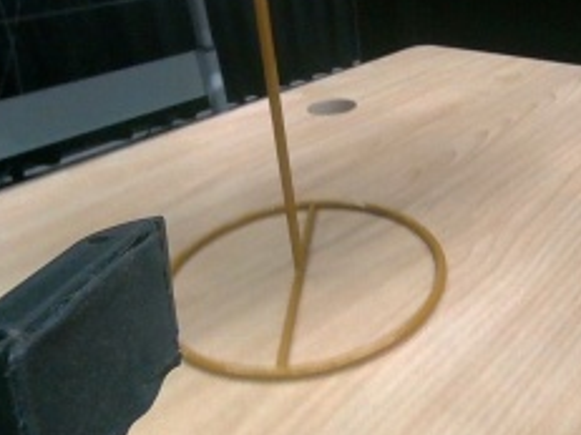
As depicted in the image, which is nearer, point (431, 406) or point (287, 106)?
point (431, 406)

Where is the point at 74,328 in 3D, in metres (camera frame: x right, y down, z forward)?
(-0.026, 0.013, 0.070)

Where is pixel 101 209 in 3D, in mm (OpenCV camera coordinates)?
(-136, -5, 428)

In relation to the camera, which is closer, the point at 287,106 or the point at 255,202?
the point at 255,202

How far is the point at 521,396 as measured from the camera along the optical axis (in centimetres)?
21.1

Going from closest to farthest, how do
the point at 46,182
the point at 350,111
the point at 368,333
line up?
1. the point at 368,333
2. the point at 46,182
3. the point at 350,111

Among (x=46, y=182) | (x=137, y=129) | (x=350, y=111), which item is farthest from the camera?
(x=137, y=129)

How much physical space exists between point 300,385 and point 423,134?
290 mm

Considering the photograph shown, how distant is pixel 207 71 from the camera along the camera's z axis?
75.54 inches

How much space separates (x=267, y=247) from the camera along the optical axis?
13.52 inches

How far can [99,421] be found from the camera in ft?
0.246

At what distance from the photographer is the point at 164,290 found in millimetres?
92

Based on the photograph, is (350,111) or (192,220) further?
(350,111)

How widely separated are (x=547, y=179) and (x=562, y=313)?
14.7 centimetres

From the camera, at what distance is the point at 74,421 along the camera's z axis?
70 millimetres

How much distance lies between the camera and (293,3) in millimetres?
2369

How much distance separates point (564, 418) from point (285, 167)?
17.3cm

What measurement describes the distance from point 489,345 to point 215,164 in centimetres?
29.8

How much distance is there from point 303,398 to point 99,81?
171.8 cm

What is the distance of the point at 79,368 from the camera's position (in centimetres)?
7.1

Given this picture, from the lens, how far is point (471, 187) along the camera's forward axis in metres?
0.372

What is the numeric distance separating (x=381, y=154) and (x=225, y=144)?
14.8 cm

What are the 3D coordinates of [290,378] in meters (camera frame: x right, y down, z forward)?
(0.001, 0.071, 0.244)
